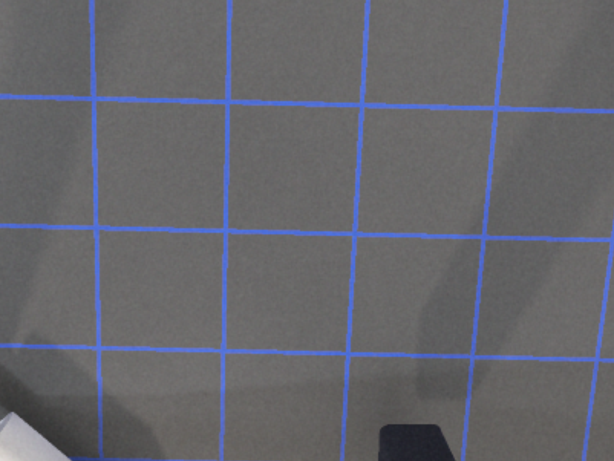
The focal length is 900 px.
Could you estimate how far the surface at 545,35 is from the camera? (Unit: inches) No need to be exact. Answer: 6in
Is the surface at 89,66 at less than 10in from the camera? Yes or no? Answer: yes
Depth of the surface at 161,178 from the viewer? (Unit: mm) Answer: 143mm
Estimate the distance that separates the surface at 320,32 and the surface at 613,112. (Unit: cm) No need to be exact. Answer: 5cm
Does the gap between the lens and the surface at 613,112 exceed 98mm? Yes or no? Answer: yes
